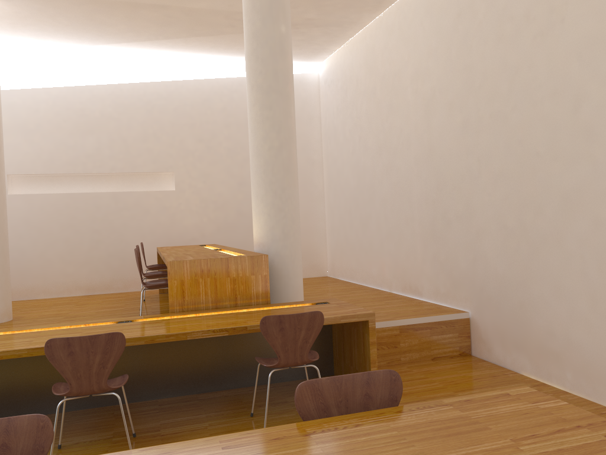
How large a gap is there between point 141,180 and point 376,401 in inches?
251

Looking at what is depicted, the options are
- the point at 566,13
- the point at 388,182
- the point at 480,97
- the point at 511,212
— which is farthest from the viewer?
the point at 388,182

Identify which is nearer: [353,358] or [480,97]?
[353,358]

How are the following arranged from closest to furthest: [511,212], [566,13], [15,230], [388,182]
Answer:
[566,13] < [511,212] < [388,182] < [15,230]

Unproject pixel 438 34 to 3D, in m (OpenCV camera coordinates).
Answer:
(1.25, -1.78, 4.84)

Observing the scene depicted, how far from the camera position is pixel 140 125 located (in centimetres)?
729

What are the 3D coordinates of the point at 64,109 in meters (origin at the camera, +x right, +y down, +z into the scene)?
(-3.18, -1.58, 7.00)

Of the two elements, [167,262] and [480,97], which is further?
[480,97]

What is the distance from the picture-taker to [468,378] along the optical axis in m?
3.92

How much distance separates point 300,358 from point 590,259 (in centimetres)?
193

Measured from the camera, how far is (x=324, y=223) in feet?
26.5

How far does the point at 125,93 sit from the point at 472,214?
508 cm

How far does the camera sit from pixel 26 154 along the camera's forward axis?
22.5 ft

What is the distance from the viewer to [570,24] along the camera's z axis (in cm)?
337

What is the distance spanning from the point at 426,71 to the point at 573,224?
90.0 inches

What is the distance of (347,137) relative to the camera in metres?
7.09

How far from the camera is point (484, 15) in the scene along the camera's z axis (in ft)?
13.8

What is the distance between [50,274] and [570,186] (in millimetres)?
6250

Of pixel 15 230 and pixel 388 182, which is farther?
pixel 15 230

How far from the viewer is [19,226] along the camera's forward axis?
6.84 metres

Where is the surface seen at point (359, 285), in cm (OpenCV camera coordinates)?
(73, 75, 680)

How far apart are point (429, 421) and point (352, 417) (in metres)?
0.24

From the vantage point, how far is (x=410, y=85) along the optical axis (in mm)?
5383
